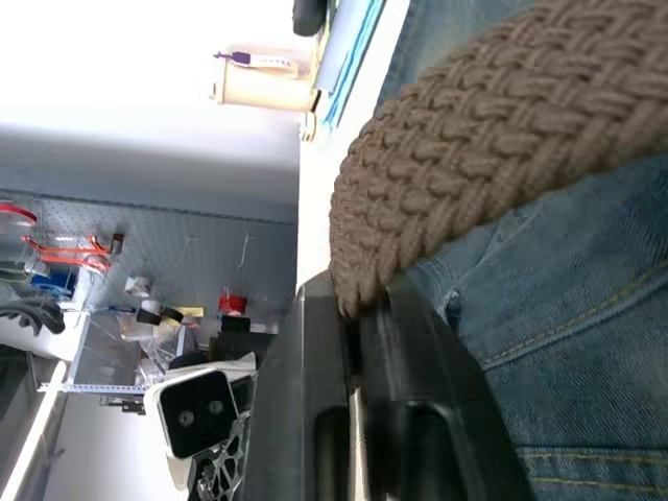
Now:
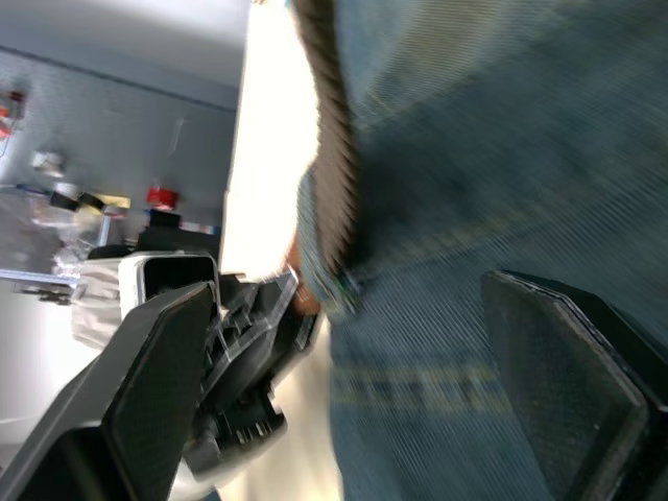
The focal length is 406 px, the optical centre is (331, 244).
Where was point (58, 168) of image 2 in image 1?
[146, 289]
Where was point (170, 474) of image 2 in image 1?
on the gripper
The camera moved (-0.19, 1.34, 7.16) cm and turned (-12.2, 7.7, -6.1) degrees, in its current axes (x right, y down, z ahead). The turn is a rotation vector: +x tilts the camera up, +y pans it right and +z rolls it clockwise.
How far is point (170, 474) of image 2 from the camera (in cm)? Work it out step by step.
Match in image 1: it moves with the camera, so can't triangulate
Estimated depth ≈ 7.4 cm
